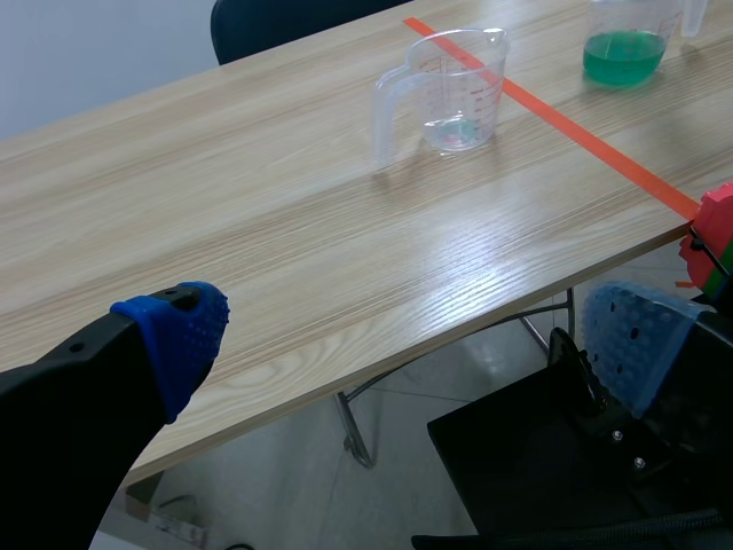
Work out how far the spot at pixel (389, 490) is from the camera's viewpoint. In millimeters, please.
Around 945mm
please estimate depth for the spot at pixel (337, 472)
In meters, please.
Around 0.990m
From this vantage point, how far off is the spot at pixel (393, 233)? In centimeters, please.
Around 38.5cm
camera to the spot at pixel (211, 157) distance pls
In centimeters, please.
Around 51.5cm
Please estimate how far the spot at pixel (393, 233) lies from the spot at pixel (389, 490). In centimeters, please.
Around 73.7cm
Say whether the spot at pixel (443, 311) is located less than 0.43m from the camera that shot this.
Yes
